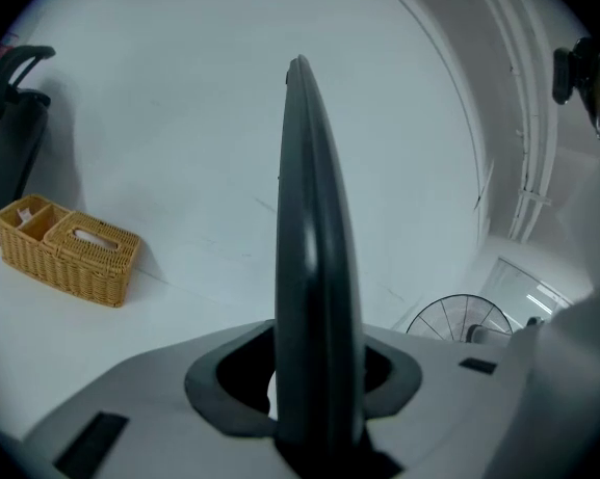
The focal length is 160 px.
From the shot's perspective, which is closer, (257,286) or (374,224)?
(257,286)

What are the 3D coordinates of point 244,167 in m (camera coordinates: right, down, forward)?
(-0.116, -0.151, 0.304)

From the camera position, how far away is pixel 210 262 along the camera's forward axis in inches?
13.92

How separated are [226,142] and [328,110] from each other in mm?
246

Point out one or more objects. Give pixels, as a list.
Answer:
- fan (464,320)
- keyboard (312,233)

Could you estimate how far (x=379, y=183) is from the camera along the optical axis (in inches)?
17.30

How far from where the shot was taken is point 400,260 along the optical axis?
0.640 meters

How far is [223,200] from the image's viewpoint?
31.3 cm

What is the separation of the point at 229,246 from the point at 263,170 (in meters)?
0.193

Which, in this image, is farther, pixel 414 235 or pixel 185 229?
pixel 414 235

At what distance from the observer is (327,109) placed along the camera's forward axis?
0.309m

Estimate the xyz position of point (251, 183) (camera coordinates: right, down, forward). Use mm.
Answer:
(-106, -122, 321)

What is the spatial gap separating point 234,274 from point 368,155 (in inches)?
19.38

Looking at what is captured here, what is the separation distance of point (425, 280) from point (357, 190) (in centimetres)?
90.6

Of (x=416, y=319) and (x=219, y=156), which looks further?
(x=416, y=319)

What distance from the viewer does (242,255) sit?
0.377 metres

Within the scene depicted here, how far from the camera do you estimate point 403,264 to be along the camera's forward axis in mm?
665

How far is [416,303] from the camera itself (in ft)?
3.184
